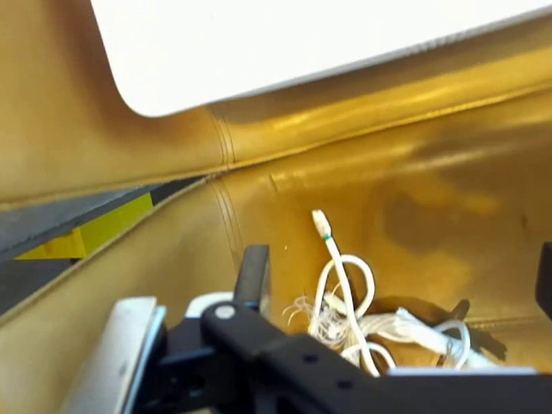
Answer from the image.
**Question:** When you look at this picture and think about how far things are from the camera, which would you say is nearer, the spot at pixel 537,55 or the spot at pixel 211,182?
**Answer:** The spot at pixel 537,55

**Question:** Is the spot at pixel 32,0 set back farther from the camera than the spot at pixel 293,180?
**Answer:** No

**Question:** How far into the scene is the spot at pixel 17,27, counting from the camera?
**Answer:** 33.3 centimetres

